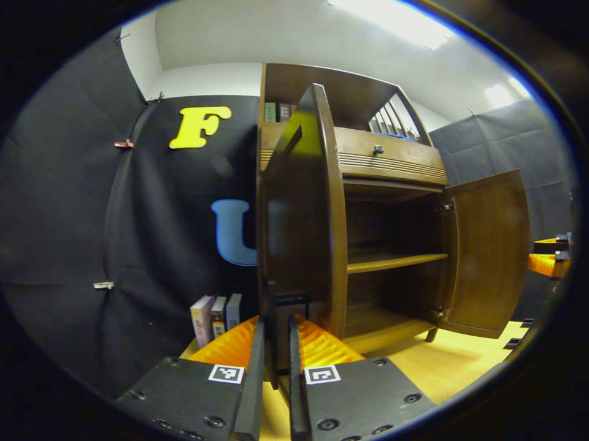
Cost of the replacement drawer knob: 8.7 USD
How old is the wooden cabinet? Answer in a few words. Can't tell from the photo.
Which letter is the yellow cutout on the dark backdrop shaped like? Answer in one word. F
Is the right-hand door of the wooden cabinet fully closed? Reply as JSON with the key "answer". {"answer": "no"}
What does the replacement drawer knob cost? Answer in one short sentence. The replacement drawer knob costs 8.7 USD.
what is distance of pixel (x=248, y=327) to the camera
Tell me briefly. From the lens, pixel (x=248, y=327) is about 10.8 cm away.
